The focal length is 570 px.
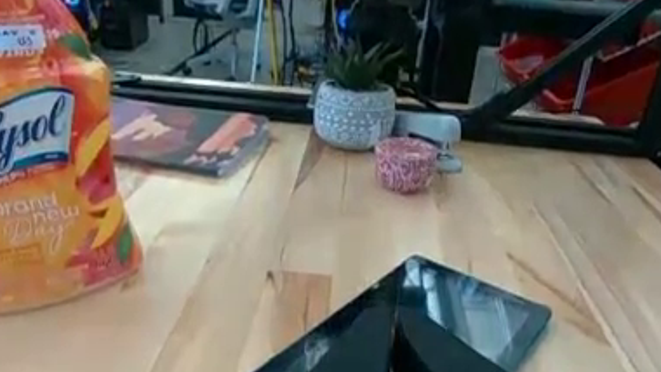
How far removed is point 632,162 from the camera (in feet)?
2.518

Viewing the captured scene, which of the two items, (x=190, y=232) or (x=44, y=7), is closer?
(x=44, y=7)

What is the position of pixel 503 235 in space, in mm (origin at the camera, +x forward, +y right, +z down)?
(534, 165, 48)

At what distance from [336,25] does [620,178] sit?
1.312 feet

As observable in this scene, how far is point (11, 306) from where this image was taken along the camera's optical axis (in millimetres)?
346

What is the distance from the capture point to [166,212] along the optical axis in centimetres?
52.4

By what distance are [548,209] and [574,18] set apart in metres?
0.851

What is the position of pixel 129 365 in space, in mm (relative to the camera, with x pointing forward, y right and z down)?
(326, -119, 106)

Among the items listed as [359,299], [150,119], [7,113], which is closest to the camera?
[7,113]

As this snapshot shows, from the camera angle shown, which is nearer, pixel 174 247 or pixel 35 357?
pixel 35 357

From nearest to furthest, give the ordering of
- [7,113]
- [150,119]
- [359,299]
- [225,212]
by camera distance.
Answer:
1. [7,113]
2. [359,299]
3. [225,212]
4. [150,119]

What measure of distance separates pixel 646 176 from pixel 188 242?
1.915 ft

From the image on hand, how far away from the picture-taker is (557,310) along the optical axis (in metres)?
0.420

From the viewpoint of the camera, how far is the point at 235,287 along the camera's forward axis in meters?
0.415

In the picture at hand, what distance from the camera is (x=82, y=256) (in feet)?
1.200

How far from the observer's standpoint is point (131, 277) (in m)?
0.416

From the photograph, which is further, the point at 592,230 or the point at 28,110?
the point at 592,230

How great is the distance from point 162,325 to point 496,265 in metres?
0.278

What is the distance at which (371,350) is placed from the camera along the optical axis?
8.2cm

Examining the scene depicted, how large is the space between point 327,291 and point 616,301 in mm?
232

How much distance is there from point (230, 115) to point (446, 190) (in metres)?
0.331

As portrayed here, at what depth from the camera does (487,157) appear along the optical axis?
0.738m

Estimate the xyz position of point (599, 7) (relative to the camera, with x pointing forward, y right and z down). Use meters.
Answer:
(1.271, 0.598, -0.394)
